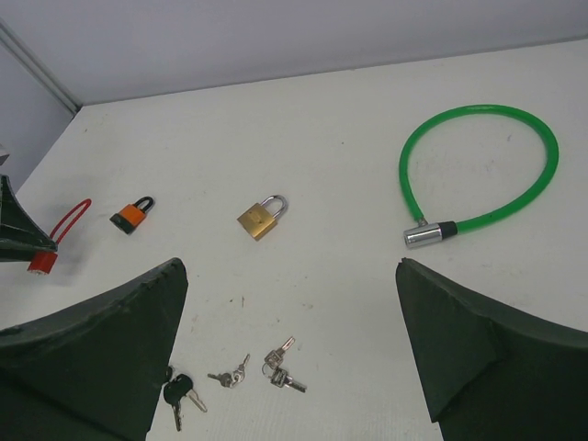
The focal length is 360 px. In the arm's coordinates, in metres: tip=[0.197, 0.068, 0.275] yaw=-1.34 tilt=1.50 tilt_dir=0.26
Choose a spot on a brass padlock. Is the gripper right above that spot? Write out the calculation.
Brass padlock: at (255, 220)
Where the gripper would land: (367, 388)
Offset right in the picture ~ -0.130 m
Offset up in the picture ~ 0.222 m
Picture right, in the arm's axes = (cos(yaw), sin(yaw)) = (cos(-1.34), sin(-1.34)) = (0.229, -0.973)
Picture up, in the arm's axes = (-sin(yaw), cos(yaw)) = (0.973, 0.229)
Move = offset right * picture right + offset up * picture up = -0.130 * (0.229, -0.973) + 0.222 * (0.973, 0.229) = (0.186, 0.177) m
Goal = tip + move = (0.197, 0.068) + (0.186, 0.177) = (0.383, 0.245) m
Length of the move = sqrt(0.186**2 + 0.177**2) = 0.257 m
Lined up (within 0.02 m)? 0.257 >= 0.02, so no
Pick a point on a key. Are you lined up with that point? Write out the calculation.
Key: at (274, 358)
Where the gripper would land: (367, 388)
Offset right in the picture ~ -0.100 m
Offset up in the picture ~ 0.035 m
Picture right, in the arm's axes = (cos(yaw), sin(yaw)) = (cos(-1.34), sin(-1.34)) = (0.229, -0.973)
Picture up, in the arm's axes = (-sin(yaw), cos(yaw)) = (0.973, 0.229)
Move = offset right * picture right + offset up * picture up = -0.100 * (0.229, -0.973) + 0.035 * (0.973, 0.229) = (0.011, 0.105) m
Goal = tip + move = (0.197, 0.068) + (0.011, 0.105) = (0.208, 0.173) m
Length of the move = sqrt(0.011**2 + 0.105**2) = 0.106 m
Lined up (within 0.02 m)? 0.106 >= 0.02, so no
